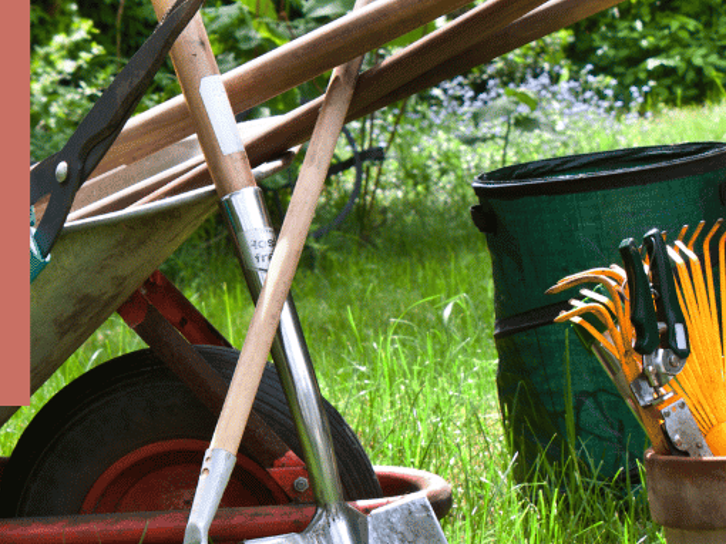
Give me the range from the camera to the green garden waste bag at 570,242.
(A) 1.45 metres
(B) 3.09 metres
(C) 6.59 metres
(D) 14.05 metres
(B) 3.09 metres
